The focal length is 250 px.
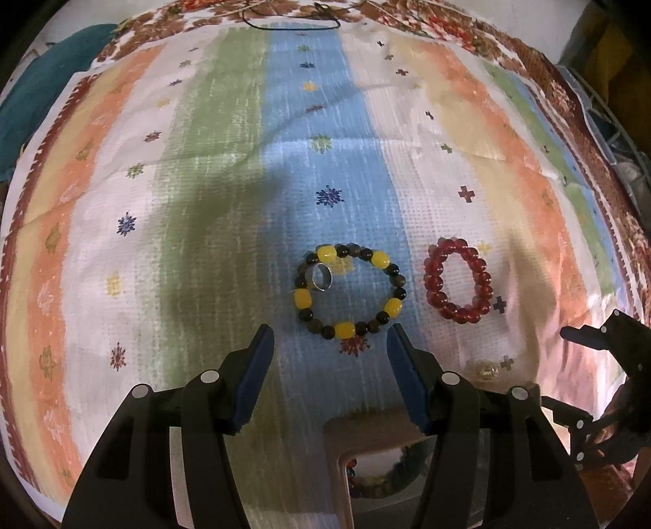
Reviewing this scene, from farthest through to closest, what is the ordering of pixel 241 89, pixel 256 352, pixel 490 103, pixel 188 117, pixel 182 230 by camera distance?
pixel 490 103, pixel 241 89, pixel 188 117, pixel 182 230, pixel 256 352

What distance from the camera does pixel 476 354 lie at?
0.18 metres

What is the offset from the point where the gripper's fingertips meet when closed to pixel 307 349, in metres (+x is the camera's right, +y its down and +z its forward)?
(-0.015, 0.020, 0.034)

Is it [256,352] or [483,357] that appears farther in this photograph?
[483,357]

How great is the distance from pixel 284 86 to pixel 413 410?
1.078 ft

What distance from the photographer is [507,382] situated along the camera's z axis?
0.562ft

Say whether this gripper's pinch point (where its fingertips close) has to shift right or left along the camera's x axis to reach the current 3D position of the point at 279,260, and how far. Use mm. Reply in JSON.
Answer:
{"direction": "left", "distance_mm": 37}

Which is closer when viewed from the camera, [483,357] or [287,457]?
[287,457]

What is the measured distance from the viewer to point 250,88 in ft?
0.77

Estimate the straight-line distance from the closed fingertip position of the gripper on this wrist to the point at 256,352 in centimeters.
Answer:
4.6

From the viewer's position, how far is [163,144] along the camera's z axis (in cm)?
19.6

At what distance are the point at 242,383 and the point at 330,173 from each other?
0.601 feet

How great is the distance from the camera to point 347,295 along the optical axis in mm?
181

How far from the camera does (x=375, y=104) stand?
242mm

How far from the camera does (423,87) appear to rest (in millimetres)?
272

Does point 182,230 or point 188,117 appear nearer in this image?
point 182,230

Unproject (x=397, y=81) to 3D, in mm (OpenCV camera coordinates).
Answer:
(95, -264, 270)

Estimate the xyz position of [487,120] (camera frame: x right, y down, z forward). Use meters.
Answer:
(0.247, -0.233, 0.284)

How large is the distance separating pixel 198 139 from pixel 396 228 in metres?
0.21

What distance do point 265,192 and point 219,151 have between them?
0.229 ft

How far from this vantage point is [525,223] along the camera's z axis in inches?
9.08

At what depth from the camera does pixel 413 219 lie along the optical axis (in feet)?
0.67

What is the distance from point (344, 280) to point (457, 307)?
0.10 meters

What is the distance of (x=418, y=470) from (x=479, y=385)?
0.291 feet

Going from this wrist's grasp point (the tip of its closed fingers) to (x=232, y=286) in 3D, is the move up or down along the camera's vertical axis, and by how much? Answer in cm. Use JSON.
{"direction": "up", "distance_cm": 2.2}

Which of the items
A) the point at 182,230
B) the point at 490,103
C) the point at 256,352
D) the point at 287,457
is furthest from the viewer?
the point at 490,103

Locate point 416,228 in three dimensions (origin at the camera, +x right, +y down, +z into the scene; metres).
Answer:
(0.074, -0.034, 0.203)
